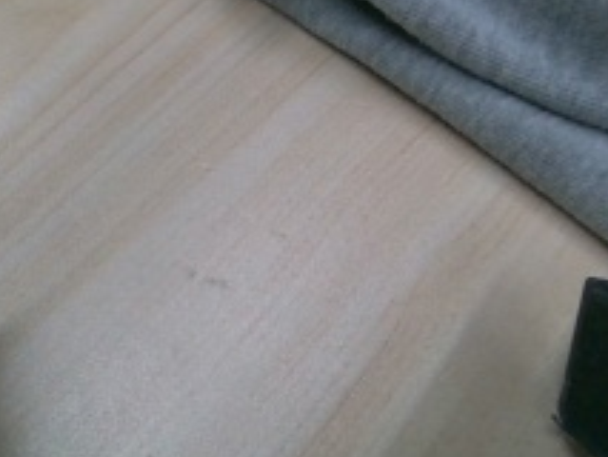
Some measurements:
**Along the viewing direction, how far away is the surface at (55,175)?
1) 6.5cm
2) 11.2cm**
2

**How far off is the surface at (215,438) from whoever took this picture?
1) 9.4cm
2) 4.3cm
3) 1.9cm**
1

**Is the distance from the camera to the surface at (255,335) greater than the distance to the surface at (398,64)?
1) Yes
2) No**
2

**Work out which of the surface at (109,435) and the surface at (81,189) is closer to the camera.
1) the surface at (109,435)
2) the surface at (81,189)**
1

